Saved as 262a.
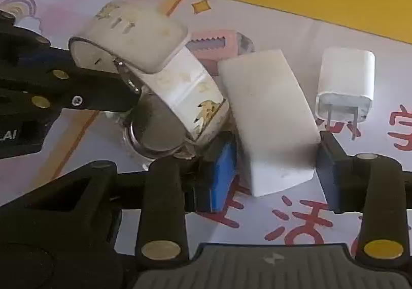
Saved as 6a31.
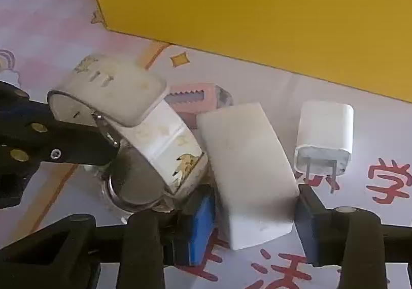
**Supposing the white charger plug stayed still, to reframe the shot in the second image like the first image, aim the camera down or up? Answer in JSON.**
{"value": "down"}

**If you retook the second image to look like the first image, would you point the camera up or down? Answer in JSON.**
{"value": "down"}

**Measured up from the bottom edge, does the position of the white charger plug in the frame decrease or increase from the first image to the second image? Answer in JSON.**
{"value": "decrease"}

